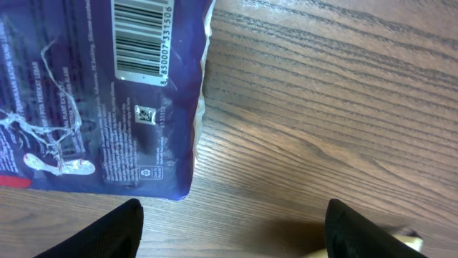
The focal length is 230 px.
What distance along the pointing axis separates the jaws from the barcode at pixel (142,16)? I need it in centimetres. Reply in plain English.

Moving straight along its axis, the tool tip reaches the level of the barcode at pixel (142,16) after 1.2 centimetres.

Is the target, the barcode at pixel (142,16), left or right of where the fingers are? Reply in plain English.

With the gripper as reference, the barcode at pixel (142,16) sits to the left.

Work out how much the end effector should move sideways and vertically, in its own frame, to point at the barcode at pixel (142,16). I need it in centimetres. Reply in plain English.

The alignment correction needed for the barcode at pixel (142,16) in the tool frame is 2.7 centimetres left and 7.2 centimetres up.

